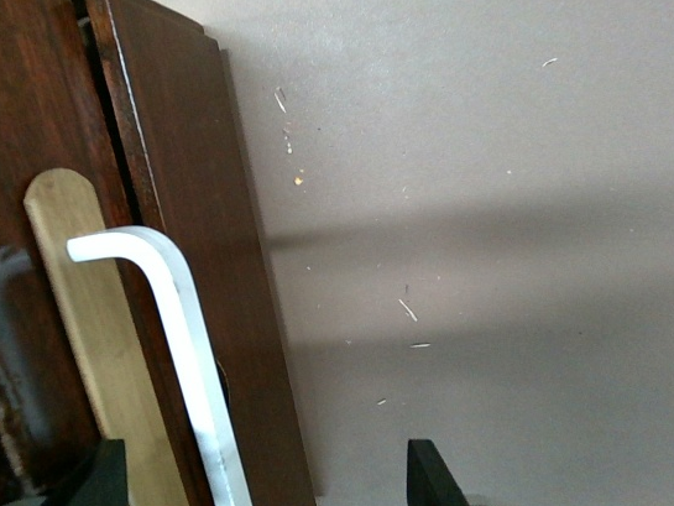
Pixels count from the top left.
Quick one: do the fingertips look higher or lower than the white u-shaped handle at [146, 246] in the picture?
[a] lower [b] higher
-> [a] lower
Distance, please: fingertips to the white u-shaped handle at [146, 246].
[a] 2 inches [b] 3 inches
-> [b] 3 inches
